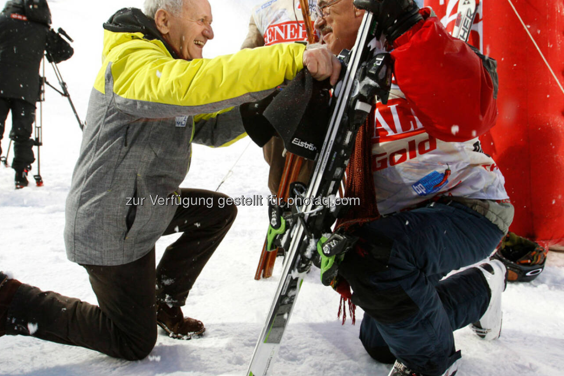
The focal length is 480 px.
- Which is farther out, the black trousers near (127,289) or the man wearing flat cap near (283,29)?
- The man wearing flat cap is further away.
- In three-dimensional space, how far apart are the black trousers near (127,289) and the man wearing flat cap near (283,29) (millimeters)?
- They're about 1536 mm apart.
